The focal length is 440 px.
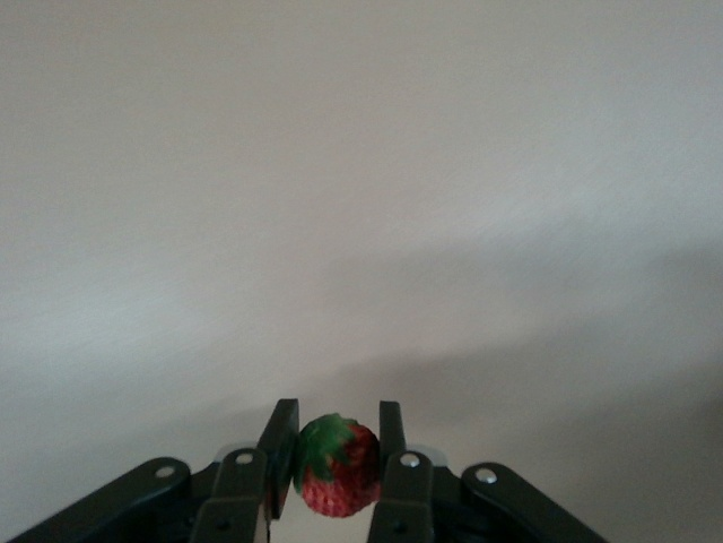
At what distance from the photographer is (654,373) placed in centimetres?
24.4

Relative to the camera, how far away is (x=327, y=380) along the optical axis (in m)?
0.232

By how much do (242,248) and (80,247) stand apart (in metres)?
0.083

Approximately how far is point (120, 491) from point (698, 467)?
11.34 inches

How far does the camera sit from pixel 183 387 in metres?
0.227

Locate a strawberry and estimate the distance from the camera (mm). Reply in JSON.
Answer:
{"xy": [337, 466], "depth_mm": 129}

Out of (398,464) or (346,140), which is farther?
(346,140)

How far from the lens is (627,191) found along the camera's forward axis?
24.8cm

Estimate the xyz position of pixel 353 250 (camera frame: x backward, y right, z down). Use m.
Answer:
(-0.236, -0.006, -0.014)

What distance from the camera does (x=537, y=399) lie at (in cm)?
23.9

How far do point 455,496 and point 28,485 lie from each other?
8.97 inches

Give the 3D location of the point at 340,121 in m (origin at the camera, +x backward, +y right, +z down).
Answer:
(-0.238, -0.013, -0.084)

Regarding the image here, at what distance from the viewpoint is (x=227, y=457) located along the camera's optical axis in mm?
119

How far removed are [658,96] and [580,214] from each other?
8.5cm

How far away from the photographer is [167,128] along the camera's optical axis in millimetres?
232

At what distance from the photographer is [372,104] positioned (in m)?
0.240

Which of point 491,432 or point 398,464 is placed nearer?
point 398,464
